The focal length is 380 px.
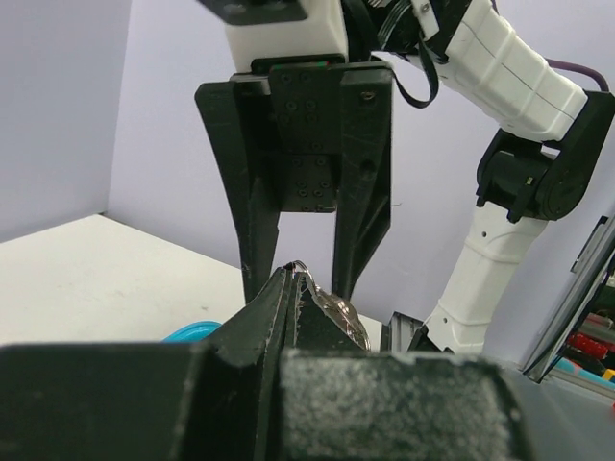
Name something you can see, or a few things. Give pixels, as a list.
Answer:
- keyring (333,313)
- blue tag (192,331)

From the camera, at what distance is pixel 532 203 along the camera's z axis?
0.395 m

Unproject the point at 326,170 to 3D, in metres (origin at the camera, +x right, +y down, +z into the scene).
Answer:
(0.012, -0.038, 0.222)

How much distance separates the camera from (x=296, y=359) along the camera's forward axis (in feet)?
0.109

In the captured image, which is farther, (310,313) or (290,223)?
(290,223)

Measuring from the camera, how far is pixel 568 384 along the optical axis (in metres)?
0.767

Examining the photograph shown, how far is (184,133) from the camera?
2.725 feet

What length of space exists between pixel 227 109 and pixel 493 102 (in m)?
0.269

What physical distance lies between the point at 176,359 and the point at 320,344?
49mm

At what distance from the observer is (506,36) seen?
0.304 metres

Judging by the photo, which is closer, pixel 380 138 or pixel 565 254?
pixel 380 138

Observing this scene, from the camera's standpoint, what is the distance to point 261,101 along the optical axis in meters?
0.199

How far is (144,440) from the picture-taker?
2.9 centimetres

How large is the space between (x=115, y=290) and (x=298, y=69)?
0.583 m

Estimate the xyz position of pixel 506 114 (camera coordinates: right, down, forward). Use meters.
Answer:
(0.193, -0.115, 0.359)

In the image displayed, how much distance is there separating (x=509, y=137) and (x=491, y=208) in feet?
0.262

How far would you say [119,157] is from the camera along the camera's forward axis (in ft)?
2.899

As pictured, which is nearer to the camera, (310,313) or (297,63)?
(310,313)
